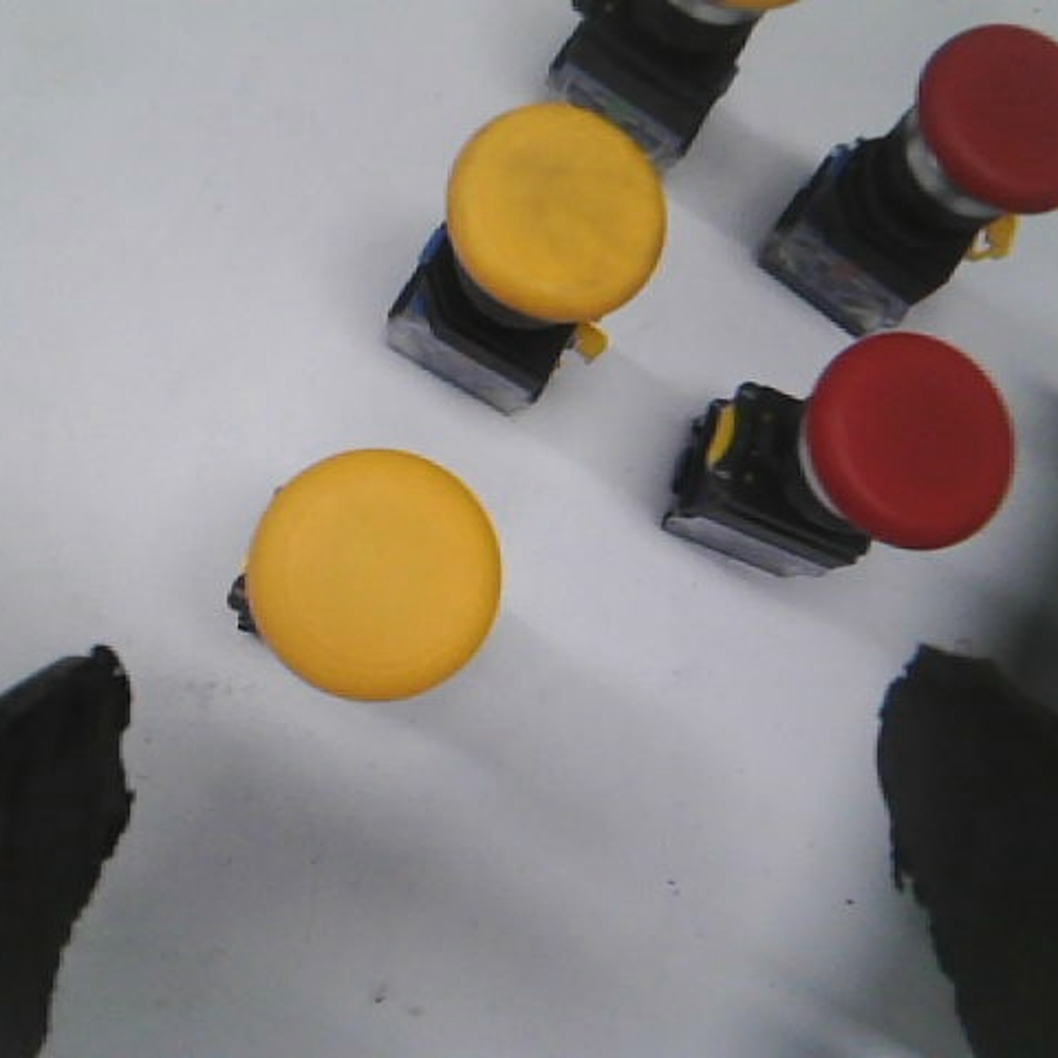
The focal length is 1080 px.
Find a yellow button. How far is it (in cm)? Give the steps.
Location: (373, 552)
Edge pixels: (245, 575), (499, 575)
Apparent size = 499 - 245 = 254 px
Real size: about 3.8 cm
Distance from the camera = focal length * real size / apparent size = 1080 * 3.8 / 254 = 16.2 cm
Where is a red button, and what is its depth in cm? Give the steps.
Location: (907, 428)
Edge pixels: (832, 362), (989, 520)
Apparent size = sqrt((989 - 832)^2 + (520 - 362)^2) = 223 px
Real size: about 3.8 cm
Distance from the camera = focal length * real size / apparent size = 1080 * 3.8 / 223 = 18.4 cm
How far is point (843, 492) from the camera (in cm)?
18.3
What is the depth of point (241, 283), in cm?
24.0
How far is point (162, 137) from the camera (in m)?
0.242
